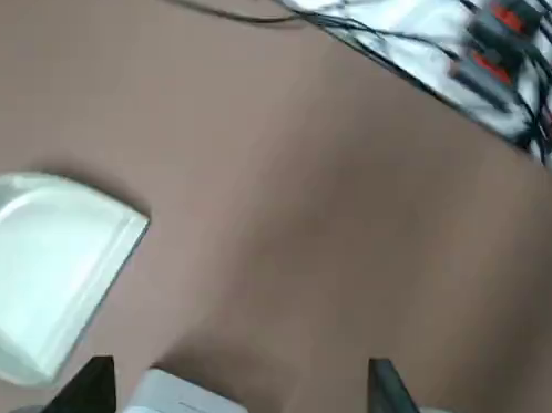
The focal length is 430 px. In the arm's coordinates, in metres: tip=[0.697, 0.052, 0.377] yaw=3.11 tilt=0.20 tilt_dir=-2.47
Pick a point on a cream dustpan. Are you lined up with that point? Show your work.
Cream dustpan: pixel (22, 257)
Where the gripper would land: (218, 267)
Gap right in the picture ≈ -0.227 m
Gap up in the picture ≈ 0.015 m
Picture right, in the arm's axes = (cos(yaw), sin(yaw)) = (cos(3.11), sin(3.11)) = (-1.000, 0.032)
Picture up, in the arm's axes = (-sin(yaw), cos(yaw)) = (-0.032, -1.000)
Move = gap right * picture right + gap up * picture up = -0.227 * (-1.000, 0.032) + 0.015 * (-0.032, -1.000) = (0.227, -0.022) m
New position = tip + move = (0.697, 0.052) + (0.227, -0.022) = (0.924, 0.030) m
Distance to move = sqrt(0.227^2 + (-0.022)^2) = 0.228 m
Lined up (within 0.02 m)? 0.228 >= 0.02, so no
